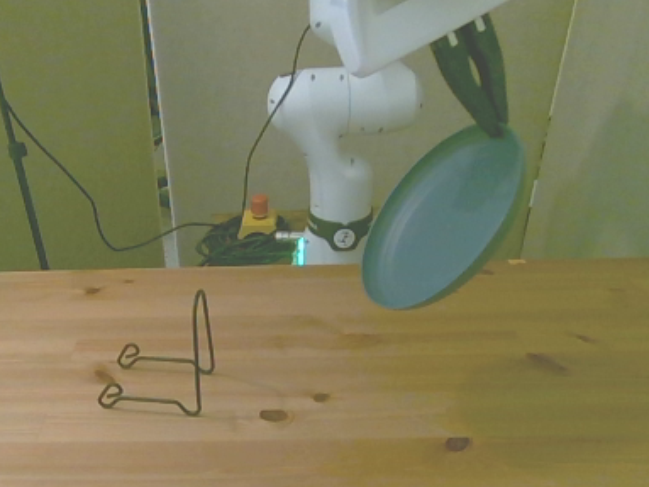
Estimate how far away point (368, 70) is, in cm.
54.6
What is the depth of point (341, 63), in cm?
56.6
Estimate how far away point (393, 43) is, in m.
0.543
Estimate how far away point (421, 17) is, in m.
0.542
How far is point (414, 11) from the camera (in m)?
0.540
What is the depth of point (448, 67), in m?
0.569
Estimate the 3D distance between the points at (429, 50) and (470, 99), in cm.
5.5
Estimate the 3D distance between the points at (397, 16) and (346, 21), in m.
0.045
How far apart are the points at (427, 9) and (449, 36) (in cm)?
3.1
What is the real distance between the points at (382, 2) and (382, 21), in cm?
1.5
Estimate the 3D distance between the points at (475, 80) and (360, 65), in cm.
10.7
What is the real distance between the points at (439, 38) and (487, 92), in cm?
6.3
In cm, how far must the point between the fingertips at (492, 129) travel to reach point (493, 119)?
1.5
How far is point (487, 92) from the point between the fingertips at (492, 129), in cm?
3.5
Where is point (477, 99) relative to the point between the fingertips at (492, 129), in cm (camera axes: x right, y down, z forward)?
-2.1, -2.1, -2.0
